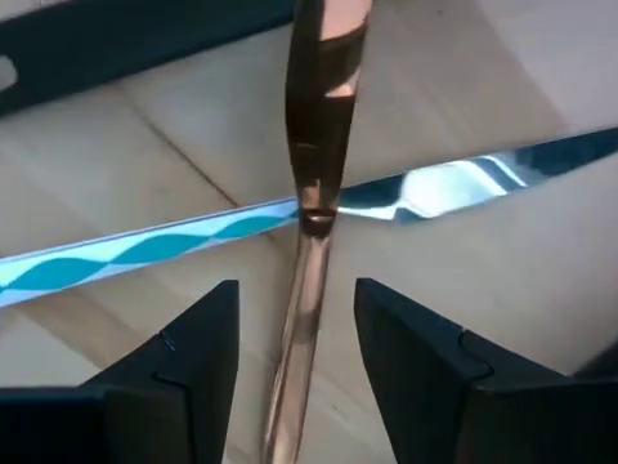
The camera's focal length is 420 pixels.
<question>Tearing strips off a print of this image starting at its top, which of the thin copper-coloured handle at 314,154 or the little knife at 113,251 is torn away first?</question>
<answer>the thin copper-coloured handle</answer>
<question>If a scanner moves across this frame right to left, which of the thin copper-coloured handle at 314,154 or the little knife at 113,251 gets scanned earlier?</question>
<answer>the thin copper-coloured handle</answer>
<question>Would the little knife at 113,251 appear on the left or right if this photo were shown unmirrored?</question>
<answer>left</answer>
